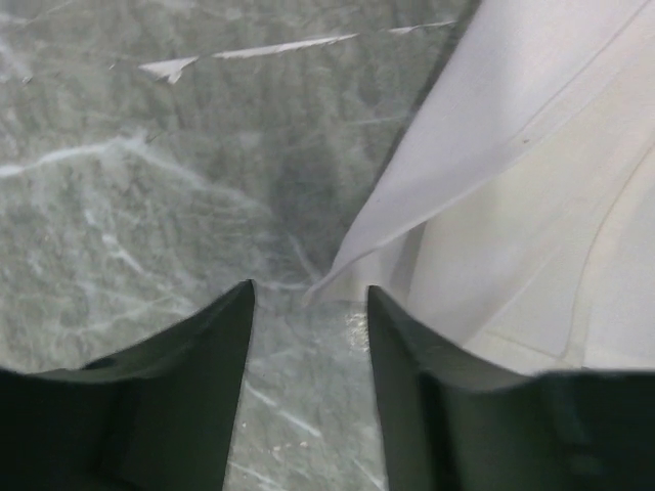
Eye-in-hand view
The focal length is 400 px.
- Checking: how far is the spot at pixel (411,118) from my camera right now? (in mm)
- 174 millimetres
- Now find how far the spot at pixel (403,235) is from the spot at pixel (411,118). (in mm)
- 52 millimetres
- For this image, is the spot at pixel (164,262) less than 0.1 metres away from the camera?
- No
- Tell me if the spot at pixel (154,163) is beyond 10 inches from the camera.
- No
